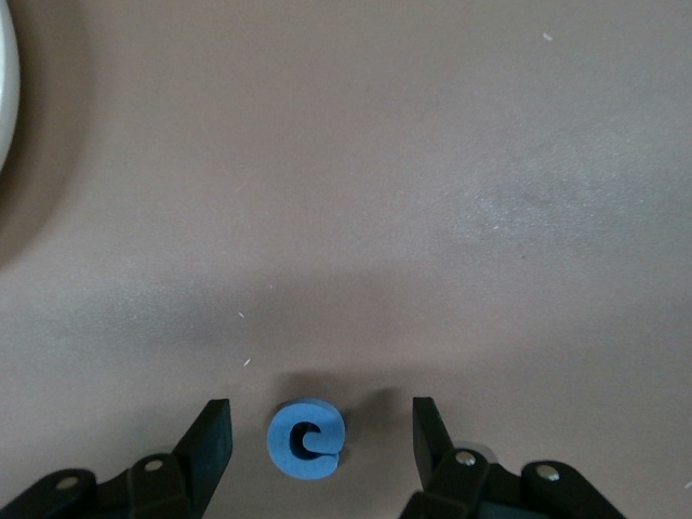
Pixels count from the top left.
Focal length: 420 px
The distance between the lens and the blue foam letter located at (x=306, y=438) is 170 mm.
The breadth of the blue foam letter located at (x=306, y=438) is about 31 mm.
